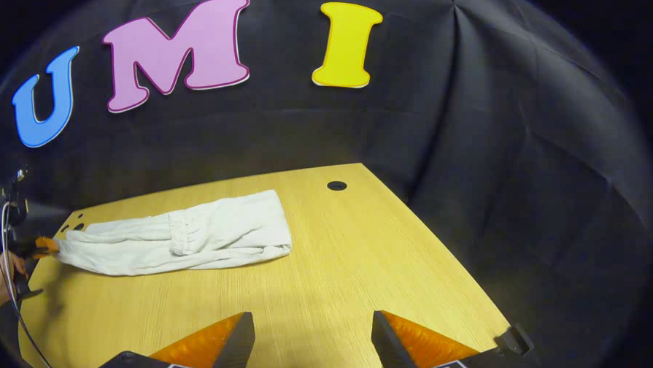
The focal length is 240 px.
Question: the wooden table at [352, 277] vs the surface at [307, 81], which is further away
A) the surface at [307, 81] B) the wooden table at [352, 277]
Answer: A)

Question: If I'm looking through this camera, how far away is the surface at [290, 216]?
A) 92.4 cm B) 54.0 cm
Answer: B)

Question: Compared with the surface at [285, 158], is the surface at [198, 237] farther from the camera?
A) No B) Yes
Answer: A)

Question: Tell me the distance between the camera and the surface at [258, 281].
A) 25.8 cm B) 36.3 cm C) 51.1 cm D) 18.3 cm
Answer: B)

